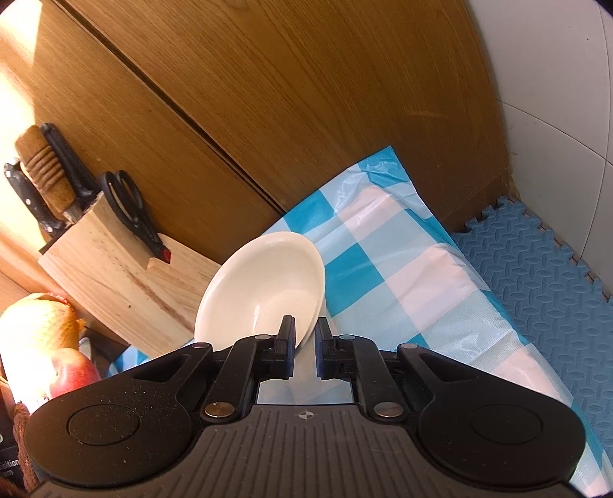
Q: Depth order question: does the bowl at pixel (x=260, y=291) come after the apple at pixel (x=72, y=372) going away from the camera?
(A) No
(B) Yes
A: A
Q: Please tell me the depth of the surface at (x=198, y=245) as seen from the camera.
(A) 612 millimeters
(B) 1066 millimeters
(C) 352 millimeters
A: C
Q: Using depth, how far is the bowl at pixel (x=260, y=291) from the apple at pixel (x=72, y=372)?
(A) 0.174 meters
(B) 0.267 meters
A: B
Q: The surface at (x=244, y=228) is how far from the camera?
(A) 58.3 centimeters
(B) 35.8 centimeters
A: B
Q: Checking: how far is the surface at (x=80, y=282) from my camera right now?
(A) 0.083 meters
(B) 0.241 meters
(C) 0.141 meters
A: B
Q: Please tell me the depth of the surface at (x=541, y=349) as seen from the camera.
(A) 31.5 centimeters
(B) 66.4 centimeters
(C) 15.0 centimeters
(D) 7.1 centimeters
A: A
